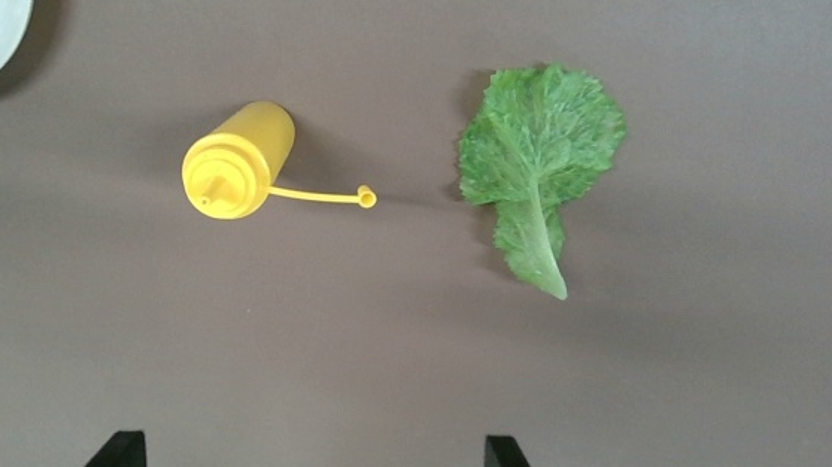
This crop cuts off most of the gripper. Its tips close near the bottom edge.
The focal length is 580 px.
the leaf at (544, 135) horizontal side vs hand: right
lateral and vertical end effector move to the yellow squeeze bottle at (233, 164): 5 centimetres left; 8 centimetres up
the leaf at (544, 135) range from camera: 42 centimetres
forward gripper travel left to the yellow squeeze bottle at (233, 164): 14 centimetres
